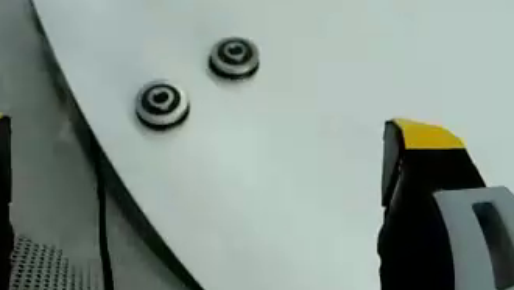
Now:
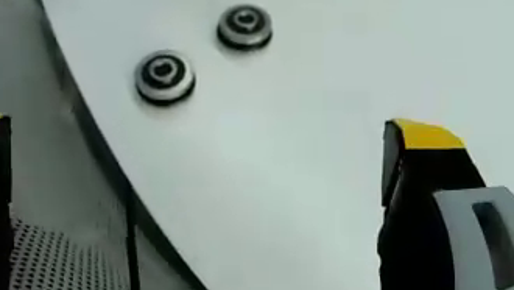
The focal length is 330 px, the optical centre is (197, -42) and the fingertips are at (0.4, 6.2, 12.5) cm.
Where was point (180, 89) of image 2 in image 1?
[176, 115]
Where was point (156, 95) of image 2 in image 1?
[154, 121]
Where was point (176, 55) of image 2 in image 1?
[172, 84]
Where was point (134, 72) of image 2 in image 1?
[134, 99]
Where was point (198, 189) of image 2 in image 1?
[195, 204]
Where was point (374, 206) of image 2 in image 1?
[373, 207]
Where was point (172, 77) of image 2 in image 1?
[168, 104]
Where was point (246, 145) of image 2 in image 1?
[238, 166]
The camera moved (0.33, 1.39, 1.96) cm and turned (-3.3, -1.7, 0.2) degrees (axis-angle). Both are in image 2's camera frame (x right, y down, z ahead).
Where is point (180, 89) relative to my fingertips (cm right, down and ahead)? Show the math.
In image 1: (176, 115)
Lens distortion: too large to triangulate
Estimated depth ≈ 20.4 cm
Right of the camera ≈ -1.1 cm
Down from the camera ≈ 8.5 cm
Offset = (right, down, depth) - fingertips = (-1.1, 8.5, 20.4) - (0.4, 6.2, 12.5) = (-1.5, 2.3, 7.9) cm
Would the fingertips close on that exact spot? no
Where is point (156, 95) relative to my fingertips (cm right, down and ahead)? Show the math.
In image 1: (154, 121)
Lens distortion: too large to triangulate
Estimated depth ≈ 20.0 cm
Right of the camera ≈ -2.6 cm
Down from the camera ≈ 8.9 cm
Offset = (right, down, depth) - fingertips = (-2.6, 8.9, 20.0) - (0.4, 6.2, 12.5) = (-3.0, 2.7, 7.5) cm
Would the fingertips close on that exact spot? no
